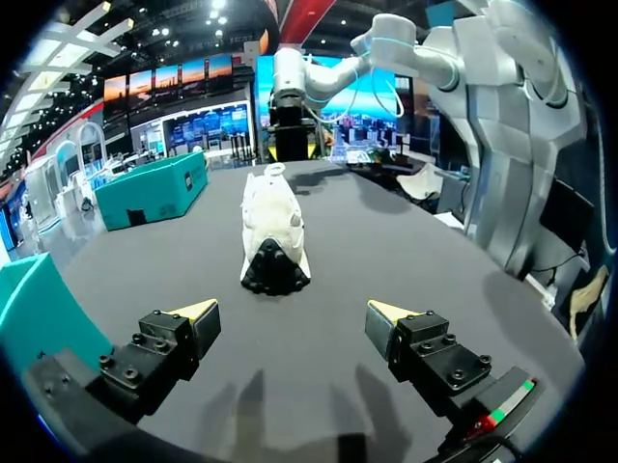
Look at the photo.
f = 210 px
For pixel <296, 185> and pixel <307, 309>, which is farther from the camera? -> pixel <296, 185>
For pixel <221, 86> and pixel <284, 62>, which is farther from the camera? -> pixel <221, 86>
For pixel <363, 186> and pixel <196, 268>, which is farther from the camera? -> pixel <363, 186>
What's the range from the camera to pixel <343, 368> (inches)? -> about 6 in
Say how far pixel <284, 62> is from pixel <307, 309>. Measure in inches. -> about 25 in
